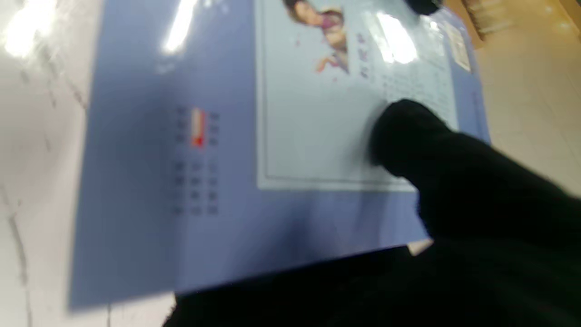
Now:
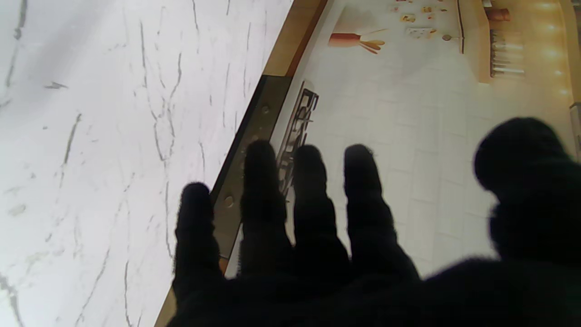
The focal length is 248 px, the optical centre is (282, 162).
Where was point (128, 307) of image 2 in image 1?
out of view
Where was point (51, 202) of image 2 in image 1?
out of view
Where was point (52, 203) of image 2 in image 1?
out of view
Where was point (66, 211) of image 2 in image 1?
out of view
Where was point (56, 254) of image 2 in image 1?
out of view
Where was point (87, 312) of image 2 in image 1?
out of view
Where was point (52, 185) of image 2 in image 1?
out of view
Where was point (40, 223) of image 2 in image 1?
out of view
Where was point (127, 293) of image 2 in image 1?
out of view
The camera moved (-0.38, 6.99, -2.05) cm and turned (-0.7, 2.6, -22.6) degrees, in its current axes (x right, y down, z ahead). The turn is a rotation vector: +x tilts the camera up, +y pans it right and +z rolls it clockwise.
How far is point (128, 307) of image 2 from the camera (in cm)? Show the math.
Match in image 1: out of view, so can't triangulate
Estimated depth ≈ 31.8 cm
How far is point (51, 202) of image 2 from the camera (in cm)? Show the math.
Match in image 1: out of view, so can't triangulate
Estimated depth ≈ 19.0 cm
